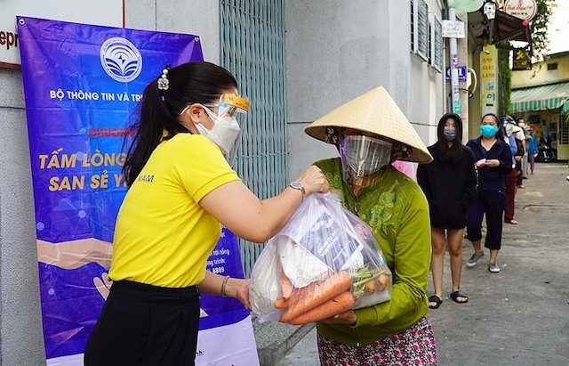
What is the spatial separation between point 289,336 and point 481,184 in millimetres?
3463

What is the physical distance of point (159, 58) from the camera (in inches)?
133

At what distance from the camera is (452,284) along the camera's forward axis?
21.0 feet

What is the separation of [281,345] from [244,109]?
2.93 metres

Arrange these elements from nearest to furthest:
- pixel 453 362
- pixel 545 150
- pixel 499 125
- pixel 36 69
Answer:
pixel 36 69 < pixel 453 362 < pixel 499 125 < pixel 545 150

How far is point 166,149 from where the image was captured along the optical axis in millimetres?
1855

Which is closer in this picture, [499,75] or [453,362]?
[453,362]

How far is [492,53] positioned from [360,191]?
15.8 m

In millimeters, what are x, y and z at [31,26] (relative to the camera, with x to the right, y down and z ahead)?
(-1152, -713, 2785)

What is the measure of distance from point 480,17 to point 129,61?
12.9 m

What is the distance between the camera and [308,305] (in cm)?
191

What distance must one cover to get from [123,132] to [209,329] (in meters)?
1.28

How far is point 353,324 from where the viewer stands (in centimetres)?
210

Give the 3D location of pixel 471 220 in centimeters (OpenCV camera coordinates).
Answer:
(217, 43, 709)

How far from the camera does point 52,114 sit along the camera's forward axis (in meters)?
2.84

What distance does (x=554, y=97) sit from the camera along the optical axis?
28625 mm

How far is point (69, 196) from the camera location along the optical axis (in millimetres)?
2912

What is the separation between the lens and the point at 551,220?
11469 mm

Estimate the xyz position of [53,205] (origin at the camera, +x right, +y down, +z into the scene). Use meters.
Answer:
(-1.07, 0.10, 2.85)

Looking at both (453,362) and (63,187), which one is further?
(453,362)

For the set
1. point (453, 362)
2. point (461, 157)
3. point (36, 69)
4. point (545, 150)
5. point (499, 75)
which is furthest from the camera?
point (545, 150)

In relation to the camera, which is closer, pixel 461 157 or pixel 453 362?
pixel 453 362

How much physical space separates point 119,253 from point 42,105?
4.09 ft
